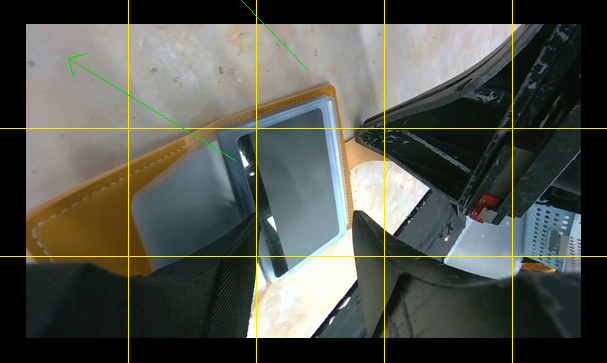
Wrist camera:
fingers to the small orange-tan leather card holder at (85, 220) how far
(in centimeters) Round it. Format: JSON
{"estimate_cm": 10}
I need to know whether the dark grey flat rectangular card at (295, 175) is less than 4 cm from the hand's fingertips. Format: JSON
{"estimate": true}
